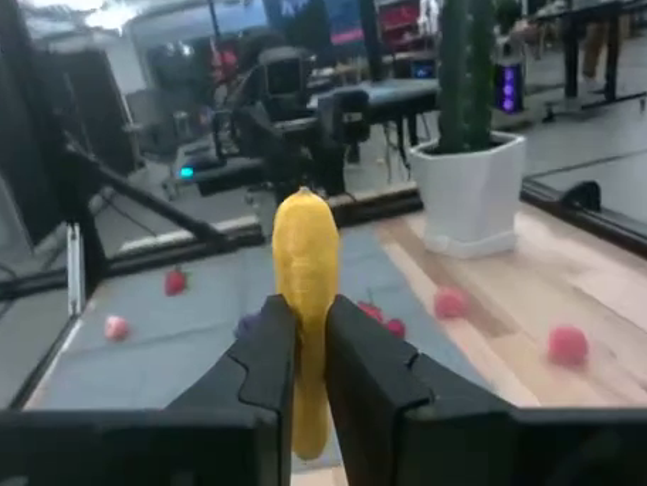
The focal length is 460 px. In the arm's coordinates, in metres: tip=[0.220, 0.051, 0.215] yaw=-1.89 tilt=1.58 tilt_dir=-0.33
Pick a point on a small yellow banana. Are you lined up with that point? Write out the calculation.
Small yellow banana: pixel (304, 279)
Where the gripper would land, going straight down: (306, 310)
Gap right in the image ≈ 0.000 m
Gap up in the image ≈ -0.007 m, after correcting for the viewing angle (in raw pixels, the point is above the landing spot)
Image right, in the arm's axes = (cos(yaw), sin(yaw)) = (cos(-1.89), sin(-1.89)) = (-0.314, -0.949)
Image up, in the arm's axes = (-sin(yaw), cos(yaw)) = (0.949, -0.314)
Move = gap right * image right + gap up * image up = 0.000 * (-0.314, -0.949) + (-0.007) * (0.949, -0.314) = (-0.007, 0.002) m
New position = tip + move = (0.220, 0.051) + (-0.007, 0.002) = (0.213, 0.053) m
Distance to move = sqrt((-0.007)^2 + 0.002^2) = 0.007 m
Lined up (within 0.02 m)? 0.007 < 0.02, so yes
